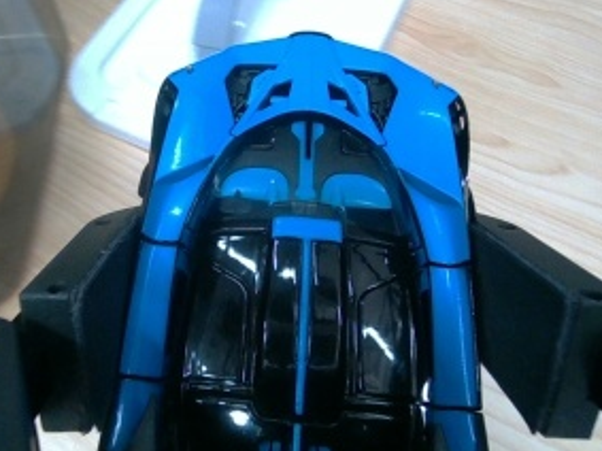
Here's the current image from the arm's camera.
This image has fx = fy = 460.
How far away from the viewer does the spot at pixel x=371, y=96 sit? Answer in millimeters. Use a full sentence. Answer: Looking through the camera, the spot at pixel x=371, y=96 is about 90 millimeters away.
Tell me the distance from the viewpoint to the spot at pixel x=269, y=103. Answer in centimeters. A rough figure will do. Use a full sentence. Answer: The spot at pixel x=269, y=103 has a depth from the camera of 8 centimeters.
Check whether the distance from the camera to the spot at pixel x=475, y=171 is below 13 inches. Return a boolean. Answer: True
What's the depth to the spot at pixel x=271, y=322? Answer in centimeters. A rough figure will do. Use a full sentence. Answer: From the lens, the spot at pixel x=271, y=322 is about 7 centimeters away.
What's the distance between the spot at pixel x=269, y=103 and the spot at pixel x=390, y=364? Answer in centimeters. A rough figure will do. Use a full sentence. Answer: The distance from the spot at pixel x=269, y=103 to the spot at pixel x=390, y=364 is 5 centimeters.
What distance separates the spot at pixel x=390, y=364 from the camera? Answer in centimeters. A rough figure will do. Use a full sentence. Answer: From the viewpoint of this photo, the spot at pixel x=390, y=364 is 8 centimeters away.
